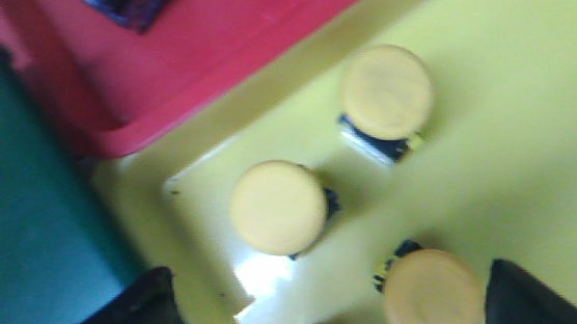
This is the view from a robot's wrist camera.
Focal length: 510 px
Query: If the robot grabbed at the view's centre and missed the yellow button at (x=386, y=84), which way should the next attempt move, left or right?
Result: right
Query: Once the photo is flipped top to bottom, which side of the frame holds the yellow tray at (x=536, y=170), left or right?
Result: right
